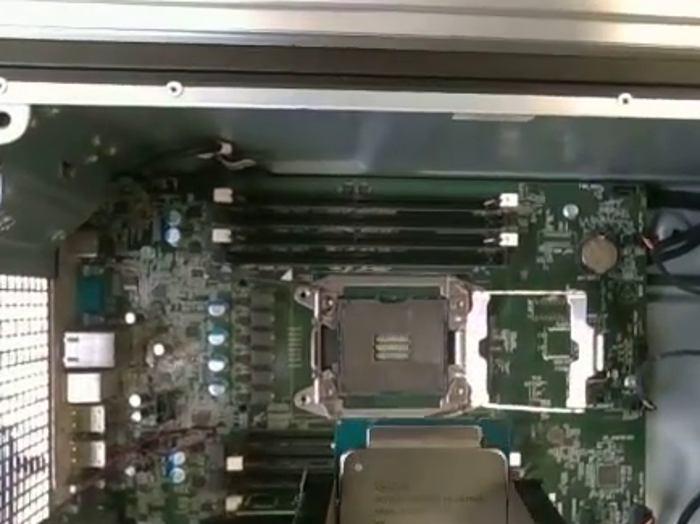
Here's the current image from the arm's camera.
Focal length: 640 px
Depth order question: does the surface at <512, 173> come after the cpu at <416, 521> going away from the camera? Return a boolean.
true
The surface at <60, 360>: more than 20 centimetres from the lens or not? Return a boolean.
true
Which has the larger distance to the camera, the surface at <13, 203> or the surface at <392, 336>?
the surface at <392, 336>
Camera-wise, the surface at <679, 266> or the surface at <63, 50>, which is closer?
the surface at <63, 50>
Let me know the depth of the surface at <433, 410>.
approximately 33.7 centimetres
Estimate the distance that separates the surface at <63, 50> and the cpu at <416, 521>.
approximately 16.5 centimetres
